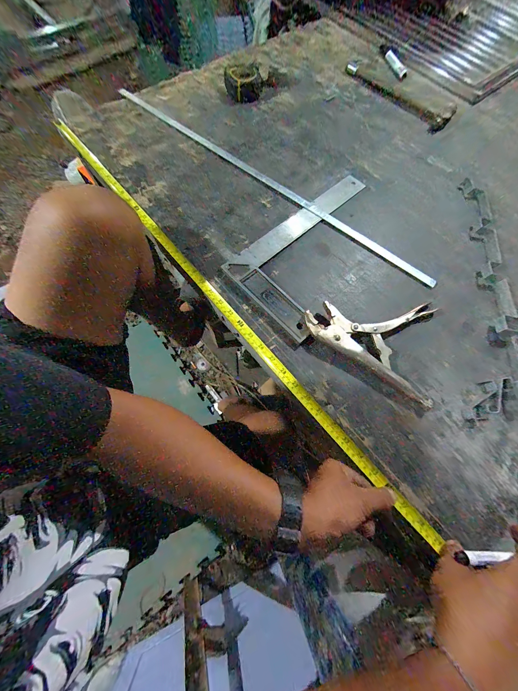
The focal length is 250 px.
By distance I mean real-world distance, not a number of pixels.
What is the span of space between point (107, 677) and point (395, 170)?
1.535 meters

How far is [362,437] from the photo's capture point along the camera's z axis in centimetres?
34.4

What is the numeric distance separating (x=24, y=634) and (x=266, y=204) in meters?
0.604

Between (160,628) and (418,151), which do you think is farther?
(160,628)

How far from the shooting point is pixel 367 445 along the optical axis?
34.1cm

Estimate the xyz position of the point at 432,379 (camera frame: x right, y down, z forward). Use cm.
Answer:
(26.4, 5.2, 37.9)

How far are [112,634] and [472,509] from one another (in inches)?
45.32

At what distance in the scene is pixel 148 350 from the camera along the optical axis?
117.6cm

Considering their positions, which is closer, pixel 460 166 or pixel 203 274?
pixel 203 274

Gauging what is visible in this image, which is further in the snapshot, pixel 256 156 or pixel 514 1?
pixel 514 1

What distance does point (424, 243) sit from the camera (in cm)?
46.4

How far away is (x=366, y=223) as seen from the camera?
0.472 metres

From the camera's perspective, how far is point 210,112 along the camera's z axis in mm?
578

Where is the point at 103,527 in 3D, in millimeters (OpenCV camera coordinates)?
(-188, 220, 300)

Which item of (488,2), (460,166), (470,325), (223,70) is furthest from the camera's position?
(488,2)

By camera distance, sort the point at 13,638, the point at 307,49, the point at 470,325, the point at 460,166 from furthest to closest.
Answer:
the point at 307,49 > the point at 460,166 > the point at 470,325 > the point at 13,638

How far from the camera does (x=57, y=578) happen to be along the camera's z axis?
0.810 ft

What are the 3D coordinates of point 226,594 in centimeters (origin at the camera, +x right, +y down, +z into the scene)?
(-11.2, 86.0, 85.8)

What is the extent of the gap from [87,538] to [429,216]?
73.0cm

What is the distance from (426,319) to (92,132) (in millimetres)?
751

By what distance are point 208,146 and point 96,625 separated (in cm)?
74.2

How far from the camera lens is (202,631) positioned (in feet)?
2.115

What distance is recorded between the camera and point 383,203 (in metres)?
0.482
